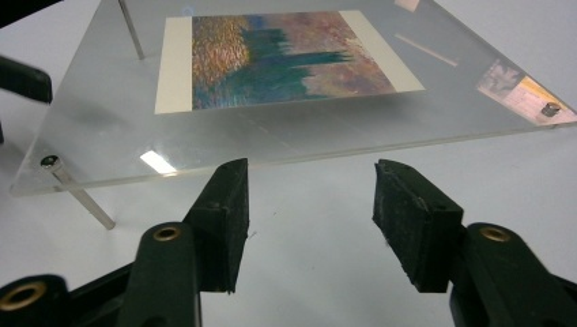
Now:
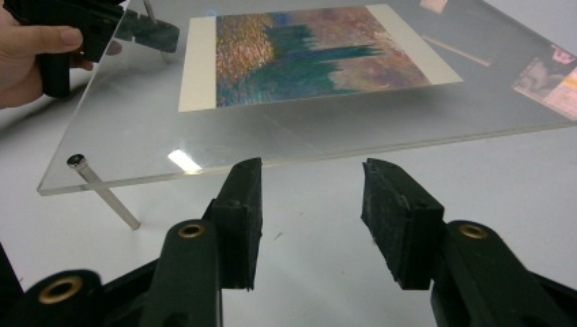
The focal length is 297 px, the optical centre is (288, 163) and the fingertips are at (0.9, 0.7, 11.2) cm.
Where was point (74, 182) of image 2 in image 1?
[48, 183]
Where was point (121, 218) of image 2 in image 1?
[96, 218]
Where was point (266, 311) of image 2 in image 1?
[245, 311]
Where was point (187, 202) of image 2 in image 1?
[164, 202]
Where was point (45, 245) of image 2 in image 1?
[13, 248]
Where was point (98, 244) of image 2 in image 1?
[71, 245]
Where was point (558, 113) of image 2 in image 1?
[516, 114]
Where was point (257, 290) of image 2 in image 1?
[238, 292]
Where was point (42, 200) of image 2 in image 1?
[14, 202]
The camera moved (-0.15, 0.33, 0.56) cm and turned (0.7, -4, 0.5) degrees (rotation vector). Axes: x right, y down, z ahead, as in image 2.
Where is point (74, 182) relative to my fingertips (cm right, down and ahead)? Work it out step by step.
In image 1: (48, 183)
Lens distortion: small
With the camera's turn undone = (48, 183) rotated by (-0.7, 4, -0.5) degrees = (80, 187)
Disparity in x = 80 - 74 = 6 px, too small to triangulate
Estimated depth ≈ 15.2 cm
Right of the camera = (x - centre x) · depth / focal length = (74 - 288) · 15.2 / 297 = -11.0 cm
Down from the camera = (y - centre y) · depth / focal length = (182 - 163) · 15.2 / 297 = 1.0 cm
Offset = (right, down, depth) - fingertips = (-11.0, 1.0, 15.2) - (0.9, 0.7, 11.2) = (-11.9, 0.3, 4.0) cm
Between the fingers? no
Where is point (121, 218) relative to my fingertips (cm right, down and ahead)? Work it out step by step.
In image 1: (96, 218)
Lens distortion: small
With the camera's turn undone = (96, 218) rotated by (-0.7, 4, -0.5) degrees = (124, 221)
Disparity in x = 124 - 121 = 3 px, too small to triangulate
Estimated depth ≈ 18.9 cm
Right of the camera = (x - centre x) · depth / focal length = (121 - 288) · 18.9 / 297 = -10.6 cm
Down from the camera = (y - centre y) · depth / focal length = (218 - 163) · 18.9 / 297 = 3.5 cm
Offset = (right, down, depth) - fingertips = (-10.6, 3.5, 18.9) - (0.9, 0.7, 11.2) = (-11.5, 2.8, 7.7) cm
Between the fingers? no
